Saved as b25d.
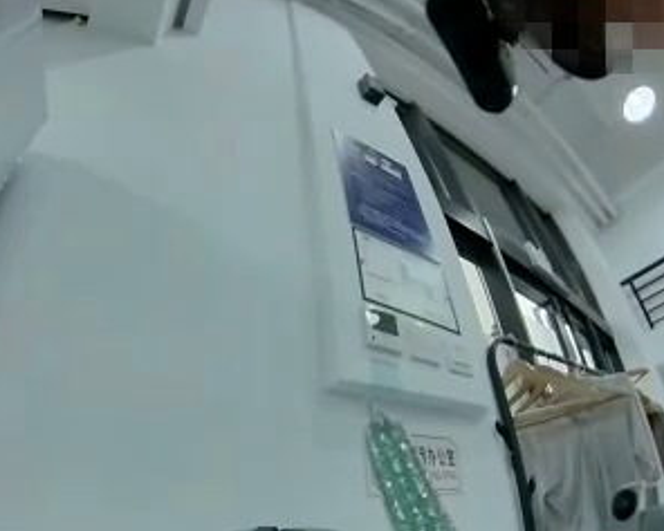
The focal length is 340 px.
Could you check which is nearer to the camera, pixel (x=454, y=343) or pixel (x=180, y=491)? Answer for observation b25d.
pixel (x=180, y=491)

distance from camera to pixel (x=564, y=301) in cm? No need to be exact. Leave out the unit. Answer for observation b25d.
284

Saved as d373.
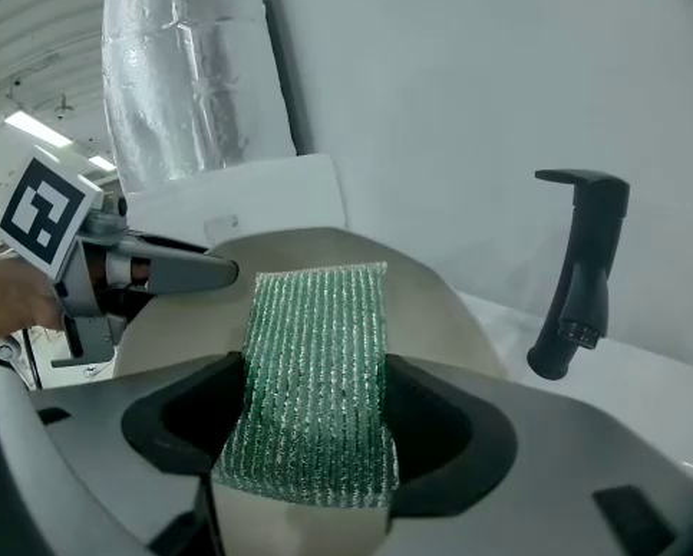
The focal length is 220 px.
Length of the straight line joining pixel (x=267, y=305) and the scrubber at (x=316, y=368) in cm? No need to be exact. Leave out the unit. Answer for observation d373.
4

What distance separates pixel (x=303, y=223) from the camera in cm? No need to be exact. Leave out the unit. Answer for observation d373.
40

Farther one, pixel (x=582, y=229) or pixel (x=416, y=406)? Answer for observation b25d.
pixel (x=582, y=229)

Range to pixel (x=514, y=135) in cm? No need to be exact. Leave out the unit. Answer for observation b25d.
423

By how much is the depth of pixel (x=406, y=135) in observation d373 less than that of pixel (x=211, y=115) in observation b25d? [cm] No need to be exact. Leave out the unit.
58

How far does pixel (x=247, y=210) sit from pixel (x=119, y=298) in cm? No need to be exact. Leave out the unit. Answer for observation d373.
25

